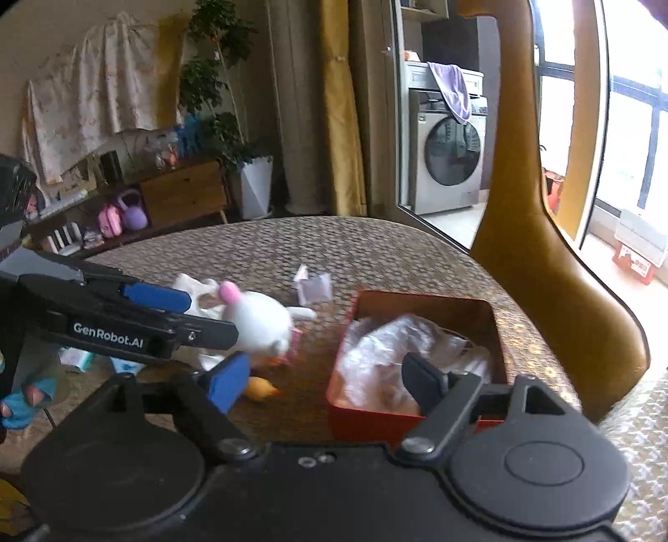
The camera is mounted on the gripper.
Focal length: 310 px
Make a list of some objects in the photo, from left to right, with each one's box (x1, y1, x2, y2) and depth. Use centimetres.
purple kettlebell: [117, 188, 148, 231]; 154.1 cm
wooden cabinet: [140, 160, 228, 229]; 158.3 cm
yellow curtain: [156, 13, 190, 126]; 128.3 cm
white paper piece: [172, 274, 225, 372]; 33.3 cm
potted plant: [180, 0, 273, 219]; 125.9 cm
small orange toy: [243, 376, 281, 402]; 32.2 cm
white paper piece: [293, 264, 333, 306]; 45.4 cm
yellow curtain: [320, 0, 367, 216]; 168.6 cm
red box: [326, 291, 507, 445]; 36.0 cm
clear plastic bag: [337, 314, 491, 414]; 31.6 cm
washing machine: [409, 90, 487, 215]; 165.8 cm
purple towel: [428, 62, 471, 124]; 140.3 cm
yellow leather chair: [459, 0, 649, 422]; 54.0 cm

